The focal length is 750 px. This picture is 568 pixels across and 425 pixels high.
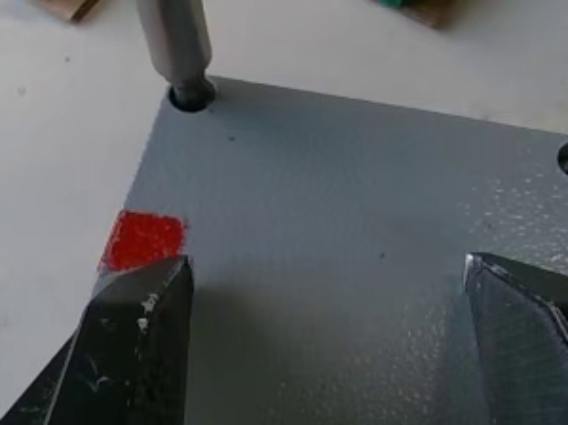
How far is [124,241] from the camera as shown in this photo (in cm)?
10.7

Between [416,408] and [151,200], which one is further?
[151,200]

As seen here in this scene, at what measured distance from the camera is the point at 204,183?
0.111m

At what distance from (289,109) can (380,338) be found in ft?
0.135

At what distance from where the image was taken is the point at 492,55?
195mm

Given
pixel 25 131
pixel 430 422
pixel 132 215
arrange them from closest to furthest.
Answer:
pixel 430 422
pixel 132 215
pixel 25 131

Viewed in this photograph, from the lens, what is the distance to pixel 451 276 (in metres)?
0.097

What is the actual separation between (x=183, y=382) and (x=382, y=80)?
4.78 inches

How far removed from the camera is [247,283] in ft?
0.315

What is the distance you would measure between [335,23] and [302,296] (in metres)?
0.123

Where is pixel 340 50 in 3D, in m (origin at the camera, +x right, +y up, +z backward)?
(0.015, 0.042, -0.196)

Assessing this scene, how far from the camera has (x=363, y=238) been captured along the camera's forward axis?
0.099m

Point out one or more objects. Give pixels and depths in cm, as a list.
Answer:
- lid (378, 334): 9.4 cm

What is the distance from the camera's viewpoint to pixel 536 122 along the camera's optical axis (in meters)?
0.183

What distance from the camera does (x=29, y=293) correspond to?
161mm

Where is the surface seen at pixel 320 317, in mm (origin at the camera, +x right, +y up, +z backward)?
(4, -13, -94)

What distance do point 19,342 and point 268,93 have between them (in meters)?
0.080

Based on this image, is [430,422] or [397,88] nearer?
[430,422]
